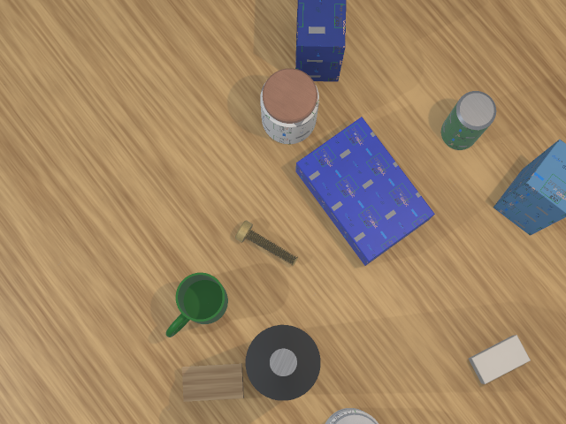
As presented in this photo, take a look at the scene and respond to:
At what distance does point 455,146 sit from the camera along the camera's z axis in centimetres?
142.7

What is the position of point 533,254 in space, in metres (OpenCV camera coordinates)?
(0.356, 0.061, 1.426)

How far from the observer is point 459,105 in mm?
1322

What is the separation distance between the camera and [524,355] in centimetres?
137.8

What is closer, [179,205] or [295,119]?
[295,119]

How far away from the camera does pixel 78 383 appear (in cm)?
139.7

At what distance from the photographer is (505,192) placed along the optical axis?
1.428 meters

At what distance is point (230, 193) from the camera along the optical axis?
1.438 metres

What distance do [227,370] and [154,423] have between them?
12.8 centimetres

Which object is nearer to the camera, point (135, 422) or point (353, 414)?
point (353, 414)

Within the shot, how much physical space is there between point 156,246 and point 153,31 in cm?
31.8

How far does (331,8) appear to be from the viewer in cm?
131.0

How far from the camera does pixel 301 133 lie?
4.569 feet

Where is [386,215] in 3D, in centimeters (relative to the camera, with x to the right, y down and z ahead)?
(14.1, 0.4, 136.9)

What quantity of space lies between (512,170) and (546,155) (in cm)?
17.9

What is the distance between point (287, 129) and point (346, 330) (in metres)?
0.295

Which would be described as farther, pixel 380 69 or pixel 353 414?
pixel 380 69
